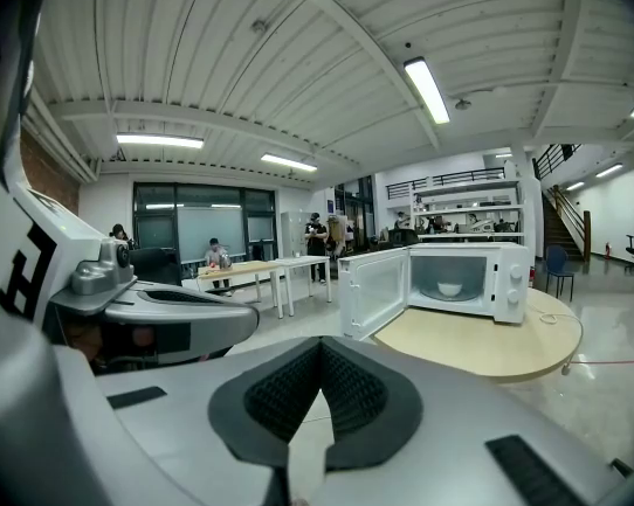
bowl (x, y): <449, 290>
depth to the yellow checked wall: no yellow checked wall in view
